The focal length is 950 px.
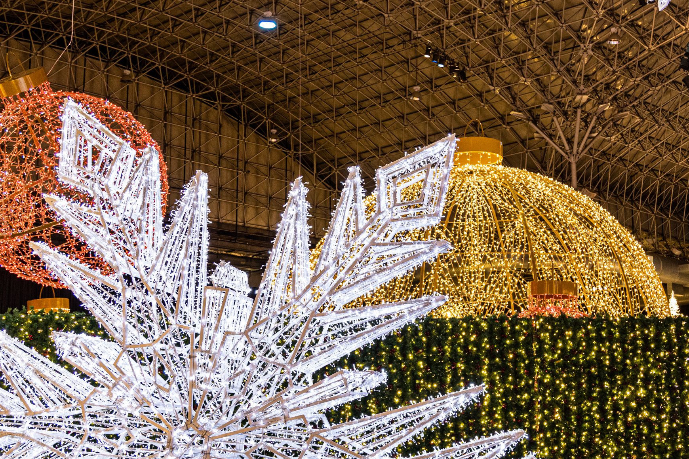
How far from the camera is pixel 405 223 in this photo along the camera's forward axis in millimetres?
4149

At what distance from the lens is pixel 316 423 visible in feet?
16.3

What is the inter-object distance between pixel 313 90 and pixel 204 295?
73.1ft

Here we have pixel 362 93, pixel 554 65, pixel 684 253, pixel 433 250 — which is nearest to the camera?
pixel 433 250

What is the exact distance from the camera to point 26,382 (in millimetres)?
4689

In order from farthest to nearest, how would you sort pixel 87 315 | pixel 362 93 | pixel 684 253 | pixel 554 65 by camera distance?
pixel 684 253 → pixel 362 93 → pixel 554 65 → pixel 87 315

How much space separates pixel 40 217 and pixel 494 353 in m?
3.89

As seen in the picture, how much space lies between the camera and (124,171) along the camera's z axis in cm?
429

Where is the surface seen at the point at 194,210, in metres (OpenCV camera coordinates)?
(-0.68, -0.08, 4.37)

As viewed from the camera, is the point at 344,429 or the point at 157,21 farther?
the point at 157,21

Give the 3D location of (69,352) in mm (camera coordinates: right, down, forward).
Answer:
(-1194, 538, 4202)

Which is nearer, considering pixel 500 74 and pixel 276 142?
pixel 500 74

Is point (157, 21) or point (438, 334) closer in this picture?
point (438, 334)

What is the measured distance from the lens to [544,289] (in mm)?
7945

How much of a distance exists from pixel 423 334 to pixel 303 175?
74.4 ft

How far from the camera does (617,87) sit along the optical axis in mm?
23529

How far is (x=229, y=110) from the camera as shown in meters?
27.9

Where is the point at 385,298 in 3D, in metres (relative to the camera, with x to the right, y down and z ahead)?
(0.35, 0.57, 7.85)

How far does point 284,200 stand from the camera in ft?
90.8

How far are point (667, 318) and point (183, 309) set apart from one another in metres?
5.12

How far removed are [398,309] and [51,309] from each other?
194 inches

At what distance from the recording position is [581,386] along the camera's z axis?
7600 millimetres

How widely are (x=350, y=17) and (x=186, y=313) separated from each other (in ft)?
62.8
